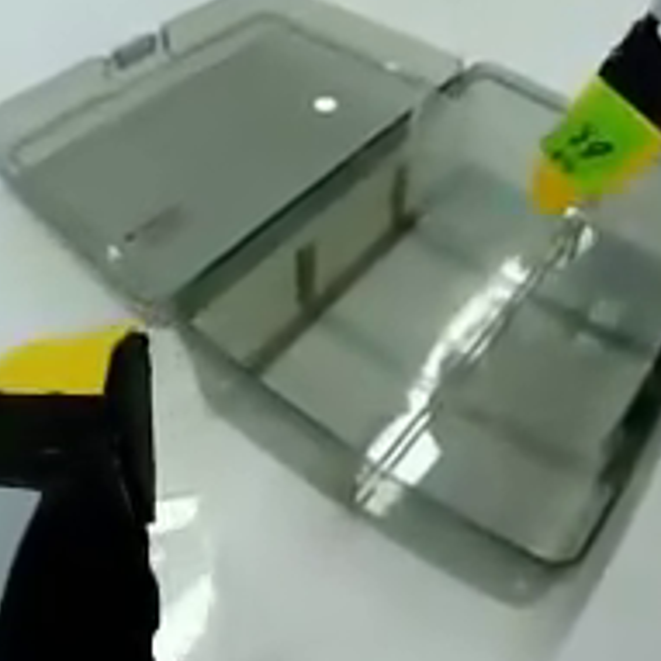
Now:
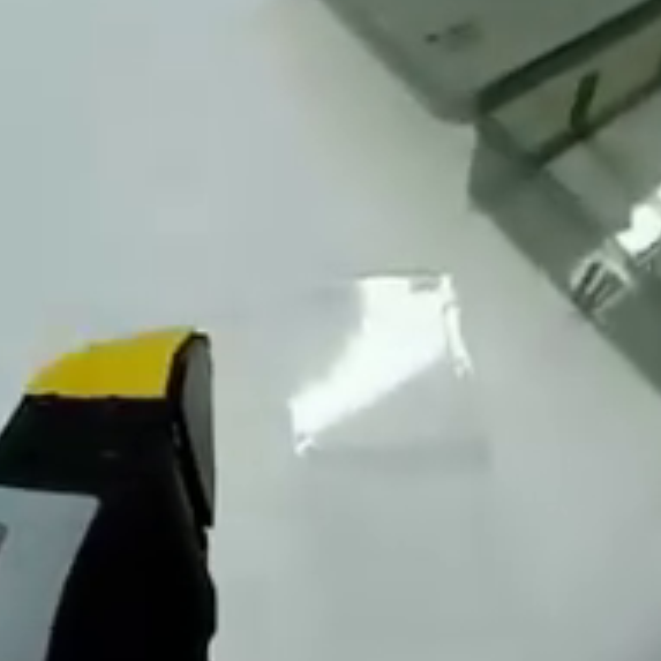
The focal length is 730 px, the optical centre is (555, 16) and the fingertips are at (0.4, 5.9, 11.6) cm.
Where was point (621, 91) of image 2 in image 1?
[351, 255]
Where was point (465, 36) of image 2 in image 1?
[166, 226]
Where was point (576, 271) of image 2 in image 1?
[335, 468]
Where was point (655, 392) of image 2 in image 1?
[456, 582]
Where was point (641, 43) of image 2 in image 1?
[360, 199]
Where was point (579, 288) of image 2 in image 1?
[344, 485]
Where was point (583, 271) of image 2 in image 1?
[332, 473]
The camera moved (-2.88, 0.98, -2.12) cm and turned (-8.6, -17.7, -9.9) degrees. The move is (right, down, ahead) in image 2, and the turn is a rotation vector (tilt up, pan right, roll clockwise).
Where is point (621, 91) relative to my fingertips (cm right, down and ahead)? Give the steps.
Same point in image 1: (351, 255)
Lens distortion: too large to triangulate
Depth by eye ≈ 26.8 cm
Right of the camera = (x − centre x) × depth ÷ focal length = (621 − 555) × 26.8 ÷ 730 = 2.4 cm
Down from the camera = (y − centre y) × depth ÷ focal length = (91 − 16) × 26.8 ÷ 730 = 2.8 cm
Offset = (right, down, depth) − fingertips = (2.4, 2.8, 26.8) − (0.4, 5.9, 11.6) = (2.0, -3.1, 15.2) cm
Would the fingertips close on that exact spot? no
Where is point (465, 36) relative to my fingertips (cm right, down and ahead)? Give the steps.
Same point in image 1: (166, 226)
Lens distortion: too large to triangulate
Depth by eye ≈ 24.7 cm
Right of the camera = (x − centre x) × depth ÷ focal length = (465 − 555) × 24.7 ÷ 730 = -3.0 cm
Down from the camera = (y − centre y) × depth ÷ focal length = (36 − 16) × 24.7 ÷ 730 = 0.7 cm
Offset = (right, down, depth) − fingertips = (-3.0, 0.7, 24.7) − (0.4, 5.9, 11.6) = (-3.4, -5.2, 13.1) cm
Would the fingertips close on that exact spot? no
